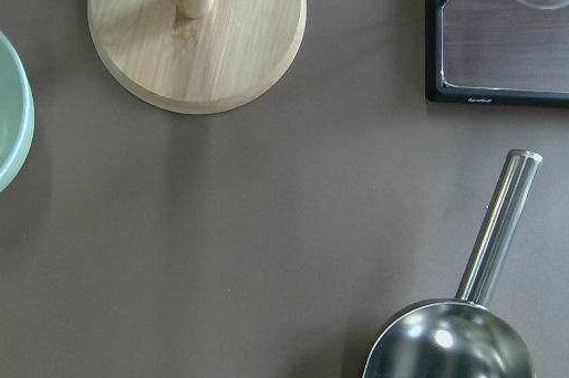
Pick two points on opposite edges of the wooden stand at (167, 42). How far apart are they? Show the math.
Actual size ≈ 14.0 cm
Edge pixels: (94, 42), (300, 42)
Size in the image = 300 − 94 = 206 px
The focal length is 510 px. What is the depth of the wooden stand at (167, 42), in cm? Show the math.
Distance from the camera = focal length × actual size / size in the image = 510 × 14.0 / 206 = 34.7 cm
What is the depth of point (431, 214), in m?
0.348
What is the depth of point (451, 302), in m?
0.301
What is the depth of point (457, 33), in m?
0.356
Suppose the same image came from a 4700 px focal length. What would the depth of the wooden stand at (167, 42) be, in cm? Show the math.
Distance from the camera = focal length × actual size / size in the image = 4700 × 14.0 / 206 = 319.4 cm
